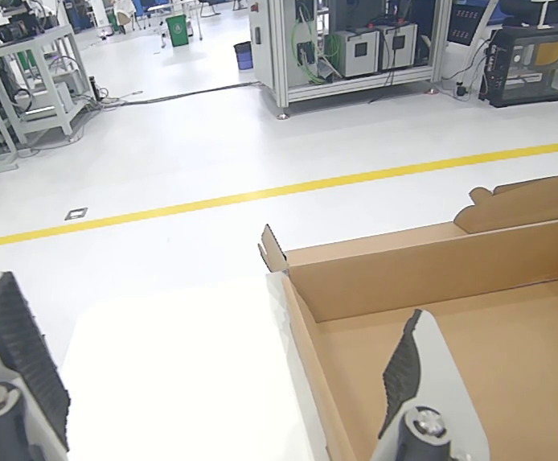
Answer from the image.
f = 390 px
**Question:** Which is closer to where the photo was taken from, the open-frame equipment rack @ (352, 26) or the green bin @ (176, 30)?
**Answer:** The open-frame equipment rack

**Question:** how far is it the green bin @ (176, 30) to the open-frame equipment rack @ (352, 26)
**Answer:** 3.74 m

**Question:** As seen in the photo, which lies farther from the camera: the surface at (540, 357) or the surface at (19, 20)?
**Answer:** The surface at (19, 20)

